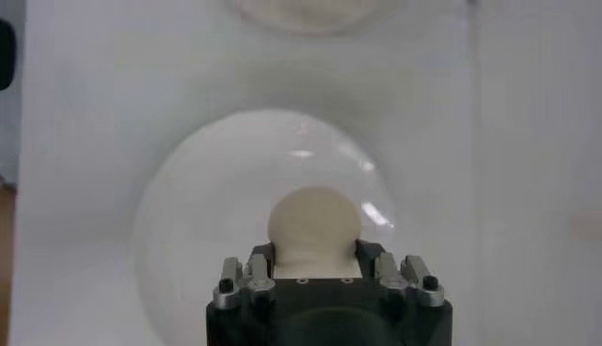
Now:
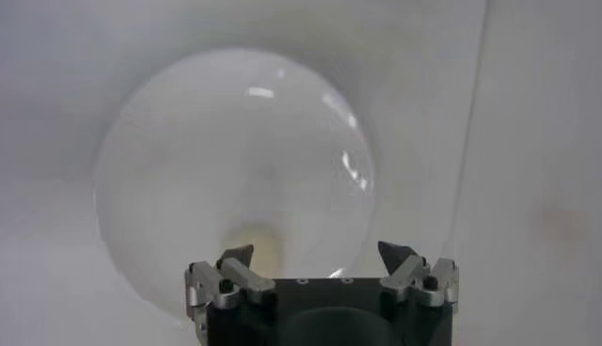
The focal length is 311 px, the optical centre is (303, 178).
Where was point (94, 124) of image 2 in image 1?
[127, 200]
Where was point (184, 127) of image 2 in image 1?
[209, 190]
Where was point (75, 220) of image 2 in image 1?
[116, 294]
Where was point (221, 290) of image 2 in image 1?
on the gripper
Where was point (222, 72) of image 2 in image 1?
[239, 135]
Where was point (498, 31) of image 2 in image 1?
[488, 57]
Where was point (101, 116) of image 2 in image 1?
[132, 191]
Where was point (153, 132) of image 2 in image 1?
[182, 199]
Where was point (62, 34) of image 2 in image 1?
[94, 123]
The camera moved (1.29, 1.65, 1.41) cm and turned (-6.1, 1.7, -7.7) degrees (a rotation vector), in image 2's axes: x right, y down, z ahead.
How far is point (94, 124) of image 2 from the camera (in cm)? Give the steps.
In image 1: (127, 200)
Lens distortion: small
Without the rotation = (127, 200) rotated by (6.1, -1.7, 7.7) degrees = (115, 142)
Parallax in x = 115 − 94 = 21 px
Pixels from centre = 115 − 303 = -188 px
Depth = (focal length × move right − pixels from centre × move ahead) / parallax = (311 × 1.29 − (-188) × 1.41) / 21 = (401.19 − (-265.08)) / 21 = 666.27 / 21 = 31.7 cm
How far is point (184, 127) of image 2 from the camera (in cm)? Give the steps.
In image 1: (209, 190)
Lens distortion: small
Without the rotation = (209, 190) rotated by (6.1, -1.7, 7.7) degrees = (200, 143)
Parallax in x = 200 − 184 = 16 px
Pixels from centre = 200 − 303 = -103 px
Depth = (focal length × move right − pixels from centre × move ahead) / parallax = (311 × 1.29 − (-103) × 1.41) / 16 = (401.19 − (-145.23)) / 16 = 546.42 / 16 = 34.2 cm
